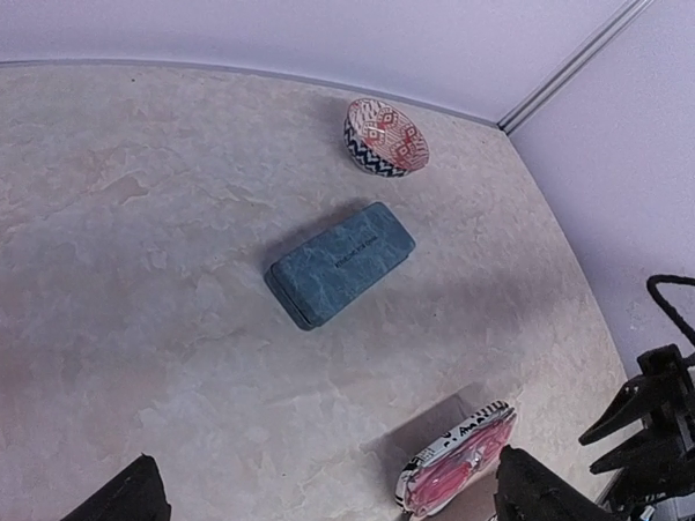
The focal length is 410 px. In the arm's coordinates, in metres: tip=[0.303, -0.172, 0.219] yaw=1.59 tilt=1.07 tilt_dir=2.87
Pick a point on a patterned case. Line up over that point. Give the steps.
Patterned case: at (323, 274)
Spot straight below the gripper: (192, 487)
Error right in the image: about 0.087 m
Error up in the image: about 0.180 m
Image right, in the arm's axes = (cos(yaw), sin(yaw)) = (cos(1.59), sin(1.59)) = (-0.019, 1.000)
Image up, in the arm's axes = (-sin(yaw), cos(yaw)) = (-1.000, -0.019)
Move = error right * image right + error up * image up = 0.087 * (-0.019, 1.000) + 0.180 * (-1.000, -0.019) = (-0.182, 0.084) m
Target = tip + move = (0.303, -0.172) + (-0.182, 0.084) = (0.121, -0.088) m
Length of the move = sqrt((-0.182)^2 + 0.084^2) = 0.200 m
Lined up already (within 0.02 m)? 0.200 >= 0.02, so no
